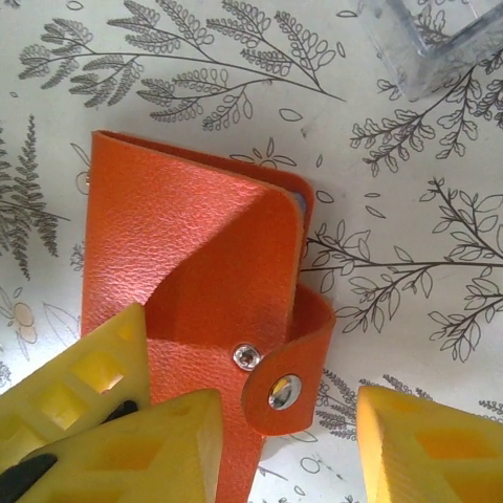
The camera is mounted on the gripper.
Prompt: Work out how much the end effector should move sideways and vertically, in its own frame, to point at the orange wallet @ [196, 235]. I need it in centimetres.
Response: 2.4 centimetres to the left / 3.0 centimetres up

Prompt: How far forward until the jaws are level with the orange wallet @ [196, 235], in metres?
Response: 0.030 metres

